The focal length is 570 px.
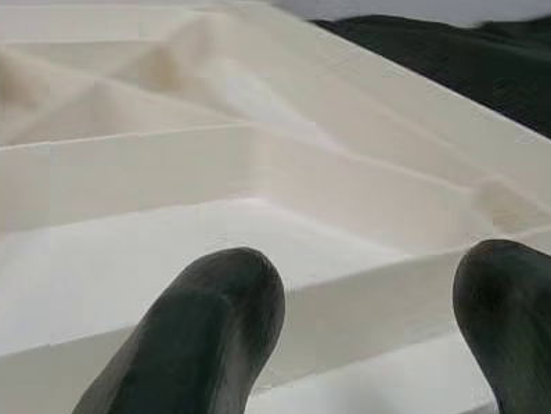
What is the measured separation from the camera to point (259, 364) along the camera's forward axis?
3.67 inches

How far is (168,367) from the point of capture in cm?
6.4

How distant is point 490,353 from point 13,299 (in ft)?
0.472

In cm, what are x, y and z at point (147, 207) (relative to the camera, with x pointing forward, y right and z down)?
(22.7, -4.9, 0.0)

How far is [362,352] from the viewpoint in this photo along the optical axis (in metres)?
0.158

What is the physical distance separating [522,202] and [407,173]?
0.043 meters

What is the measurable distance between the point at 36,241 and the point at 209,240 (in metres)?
0.059

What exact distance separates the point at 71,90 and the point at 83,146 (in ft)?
0.277

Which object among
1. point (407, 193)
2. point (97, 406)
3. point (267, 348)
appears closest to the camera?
point (97, 406)

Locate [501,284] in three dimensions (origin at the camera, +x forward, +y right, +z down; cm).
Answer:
(8.2, 3.4, 1.2)

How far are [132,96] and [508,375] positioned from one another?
22.7cm

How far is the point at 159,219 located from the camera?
0.222m

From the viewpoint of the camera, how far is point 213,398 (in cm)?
6.3

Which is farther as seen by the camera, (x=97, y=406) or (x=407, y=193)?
(x=407, y=193)

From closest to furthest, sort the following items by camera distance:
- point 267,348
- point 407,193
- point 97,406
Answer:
point 97,406 < point 267,348 < point 407,193

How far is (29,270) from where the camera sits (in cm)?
18.9

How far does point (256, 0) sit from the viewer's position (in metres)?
0.529

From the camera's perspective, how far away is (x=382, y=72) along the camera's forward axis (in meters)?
0.319

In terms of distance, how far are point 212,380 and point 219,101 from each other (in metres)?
0.279

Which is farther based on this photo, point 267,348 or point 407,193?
point 407,193

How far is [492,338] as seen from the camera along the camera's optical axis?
85 mm

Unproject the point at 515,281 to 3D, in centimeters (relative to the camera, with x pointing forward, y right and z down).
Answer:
(7.8, 3.4, 1.1)

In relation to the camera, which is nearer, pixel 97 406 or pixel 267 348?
pixel 97 406
